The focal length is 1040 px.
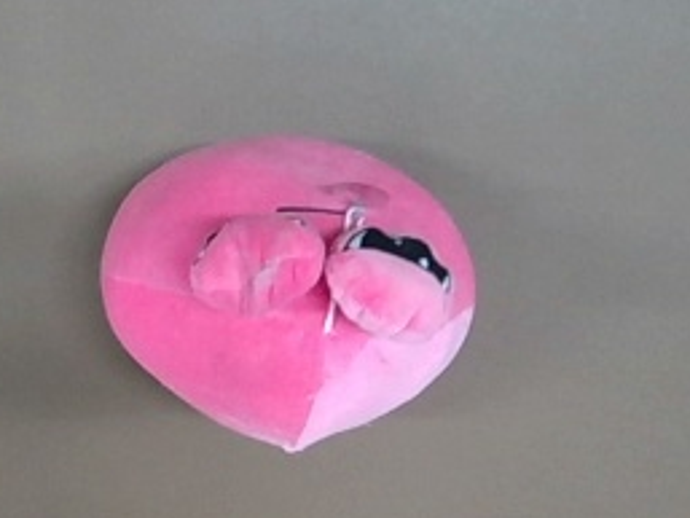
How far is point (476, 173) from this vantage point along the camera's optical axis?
1.969 ft

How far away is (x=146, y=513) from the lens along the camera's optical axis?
0.625 m

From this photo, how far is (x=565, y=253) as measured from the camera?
613mm

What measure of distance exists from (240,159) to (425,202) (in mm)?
96

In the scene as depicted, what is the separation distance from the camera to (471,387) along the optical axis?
624 millimetres

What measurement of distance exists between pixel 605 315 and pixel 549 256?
0.163 feet

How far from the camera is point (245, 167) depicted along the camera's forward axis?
0.497 metres

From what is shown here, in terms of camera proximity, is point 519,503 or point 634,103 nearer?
point 634,103

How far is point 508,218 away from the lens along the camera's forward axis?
0.606 m

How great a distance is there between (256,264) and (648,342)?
29.2cm

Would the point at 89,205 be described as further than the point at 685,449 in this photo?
No

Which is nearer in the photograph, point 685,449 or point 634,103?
point 634,103

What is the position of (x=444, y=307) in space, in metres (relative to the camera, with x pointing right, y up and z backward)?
(0.042, -0.021, -0.452)

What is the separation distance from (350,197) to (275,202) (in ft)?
0.112

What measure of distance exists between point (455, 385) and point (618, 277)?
114mm

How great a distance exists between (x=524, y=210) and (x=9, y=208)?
0.971 feet

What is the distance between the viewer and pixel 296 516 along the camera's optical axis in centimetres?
63.2

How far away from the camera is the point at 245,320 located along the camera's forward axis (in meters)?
0.450

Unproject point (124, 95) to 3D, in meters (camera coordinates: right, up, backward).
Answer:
(-0.124, 0.092, -0.578)

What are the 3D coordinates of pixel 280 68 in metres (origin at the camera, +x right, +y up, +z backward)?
(-0.037, 0.107, -0.581)

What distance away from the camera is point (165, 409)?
0.614m
